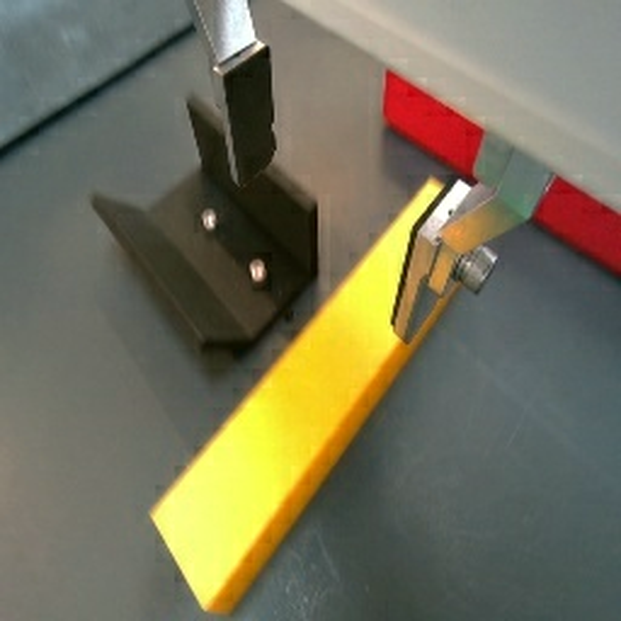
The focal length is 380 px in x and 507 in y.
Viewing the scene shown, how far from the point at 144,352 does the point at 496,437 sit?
8.02 inches

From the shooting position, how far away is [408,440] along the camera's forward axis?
0.199 metres

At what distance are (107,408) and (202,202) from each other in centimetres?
12.3

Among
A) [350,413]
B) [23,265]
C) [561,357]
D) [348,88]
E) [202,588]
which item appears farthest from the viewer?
[348,88]

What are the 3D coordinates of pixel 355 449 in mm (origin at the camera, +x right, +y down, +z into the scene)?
(27, 55, 198)

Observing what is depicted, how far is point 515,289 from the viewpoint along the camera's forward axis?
0.234m

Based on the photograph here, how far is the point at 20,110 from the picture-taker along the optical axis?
1.082ft

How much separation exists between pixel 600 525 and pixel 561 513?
16mm

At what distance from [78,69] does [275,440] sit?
0.341m

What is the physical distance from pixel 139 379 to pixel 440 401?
0.569 feet

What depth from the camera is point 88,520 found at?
0.191 m

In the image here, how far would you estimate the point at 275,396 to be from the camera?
0.174 m

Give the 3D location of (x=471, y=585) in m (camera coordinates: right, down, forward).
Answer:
(0.076, 0.093, 0.169)

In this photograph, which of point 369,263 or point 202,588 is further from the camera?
point 369,263

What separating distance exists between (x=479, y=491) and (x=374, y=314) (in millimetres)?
83

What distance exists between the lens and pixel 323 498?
0.621 ft

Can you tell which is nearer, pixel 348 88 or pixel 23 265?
pixel 23 265

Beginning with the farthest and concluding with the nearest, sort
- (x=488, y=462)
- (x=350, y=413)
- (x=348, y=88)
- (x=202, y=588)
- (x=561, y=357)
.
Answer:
(x=348, y=88), (x=561, y=357), (x=488, y=462), (x=350, y=413), (x=202, y=588)

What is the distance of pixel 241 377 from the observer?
0.723ft

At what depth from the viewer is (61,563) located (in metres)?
0.184

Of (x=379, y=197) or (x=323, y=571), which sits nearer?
(x=323, y=571)

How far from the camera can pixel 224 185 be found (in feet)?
0.893

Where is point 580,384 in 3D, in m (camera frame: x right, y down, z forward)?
(0.152, 0.031, 0.206)
